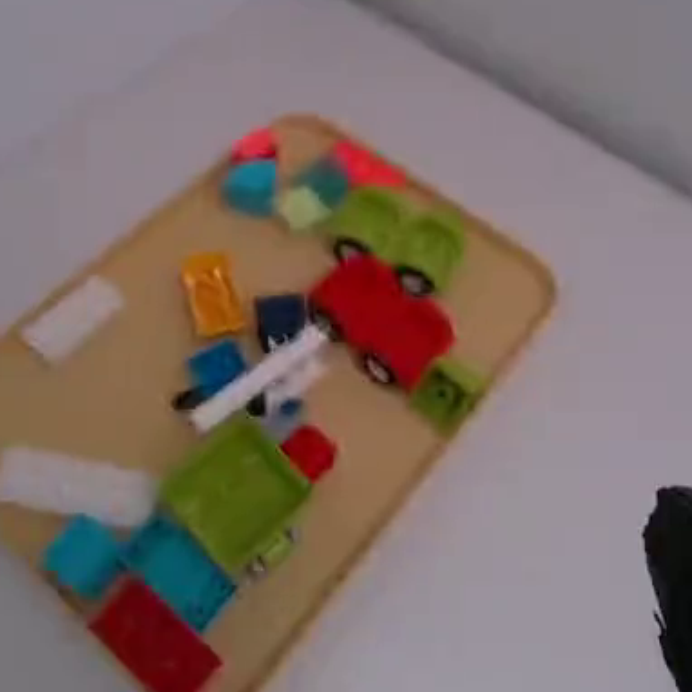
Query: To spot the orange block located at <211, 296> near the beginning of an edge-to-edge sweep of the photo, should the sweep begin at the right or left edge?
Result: Left.
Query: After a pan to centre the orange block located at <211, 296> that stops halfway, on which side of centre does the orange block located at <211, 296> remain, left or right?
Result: Left.
